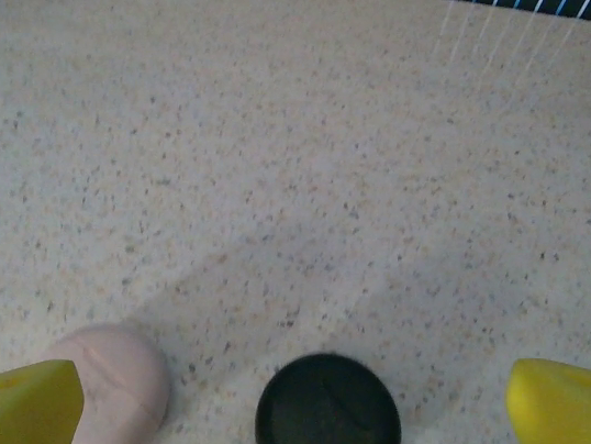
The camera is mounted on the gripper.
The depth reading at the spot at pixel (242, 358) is 17.0cm.
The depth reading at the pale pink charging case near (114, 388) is 14.2cm.
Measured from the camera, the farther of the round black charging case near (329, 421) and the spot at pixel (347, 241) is the spot at pixel (347, 241).
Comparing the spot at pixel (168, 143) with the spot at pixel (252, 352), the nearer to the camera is the spot at pixel (252, 352).
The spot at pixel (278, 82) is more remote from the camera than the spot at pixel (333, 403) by 14.9cm.
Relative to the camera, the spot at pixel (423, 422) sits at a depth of 16.0cm.
